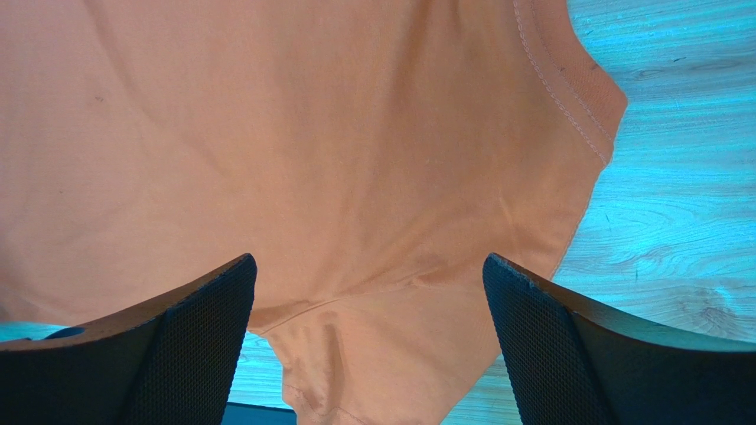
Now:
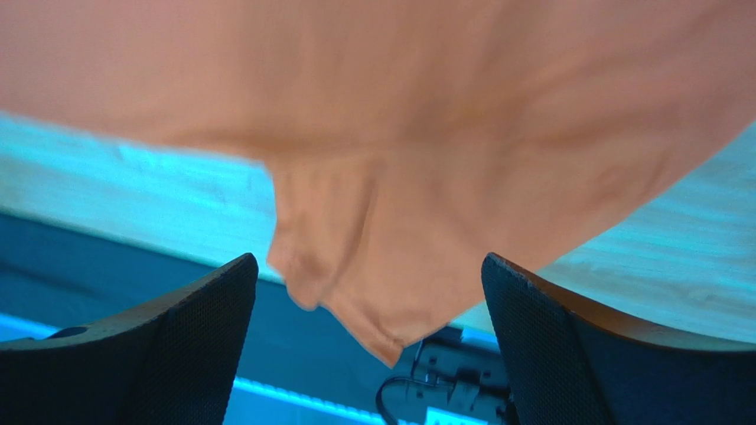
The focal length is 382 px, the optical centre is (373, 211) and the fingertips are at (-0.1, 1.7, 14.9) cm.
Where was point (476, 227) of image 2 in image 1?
[422, 345]
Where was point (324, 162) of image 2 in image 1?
[292, 320]
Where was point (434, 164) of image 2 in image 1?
[365, 306]
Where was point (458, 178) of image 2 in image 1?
[389, 312]
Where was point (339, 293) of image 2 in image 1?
[344, 413]
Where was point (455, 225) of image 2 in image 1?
[405, 346]
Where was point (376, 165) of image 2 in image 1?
[328, 315]
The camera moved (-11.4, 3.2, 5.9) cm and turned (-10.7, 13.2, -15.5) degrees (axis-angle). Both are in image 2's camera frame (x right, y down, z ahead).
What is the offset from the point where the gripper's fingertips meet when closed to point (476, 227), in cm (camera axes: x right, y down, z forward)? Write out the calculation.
In image 1: (422, 345)
Lens distortion: small
Without the rotation = (422, 345) rotated by (10.7, -13.2, 15.5) degrees = (307, 266)
Parallax in x = 307 - 476 = -169 px
Pixels from centre = 307 - 373 = -66 px
Depth = (focal length * move right - pixels from centre * move ahead) / parallax = (382 * (-11.4) - (-66) * 5.9) / (-169) = (-4354.8 - (-389.4)) / (-169) = -3965.4 / (-169) = 23.5 cm
Right of the camera = (x - centre x) * depth / focal length = (476 - 373) * 23.5 / 382 = 6.3 cm
Down from the camera = (y - centre y) * depth / focal length = (227 - 211) * 23.5 / 382 = 1.0 cm
From the fingertips = (right, down, depth) - fingertips = (6.3, 1.0, 23.5) - (-0.1, 1.7, 14.9) = (6.4, -0.7, 8.6) cm
Would the fingertips close on that exact spot? no
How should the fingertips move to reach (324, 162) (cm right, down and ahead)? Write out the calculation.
In image 1: (292, 320)
Lens distortion: small
Without the rotation = (292, 320) rotated by (10.7, -13.2, 15.5) degrees = (180, 214)
Parallax in x = 180 - 324 = -144 px
Pixels from centre = 180 - 373 = -193 px
Depth = (focal length * move right - pixels from centre * move ahead) / parallax = (382 * (-11.4) - (-193) * 5.9) / (-144) = (-4354.8 - (-1138.7)) / (-144) = -3216.1 / (-144) = 22.3 cm
Right of the camera = (x - centre x) * depth / focal length = (324 - 373) * 22.3 / 382 = -2.9 cm
Down from the camera = (y - centre y) * depth / focal length = (162 - 211) * 22.3 / 382 = -2.9 cm
From the fingertips = (right, down, depth) - fingertips = (-2.9, -2.9, 22.3) - (-0.1, 1.7, 14.9) = (-2.8, -4.6, 7.4) cm
Would the fingertips close on that exact spot? no
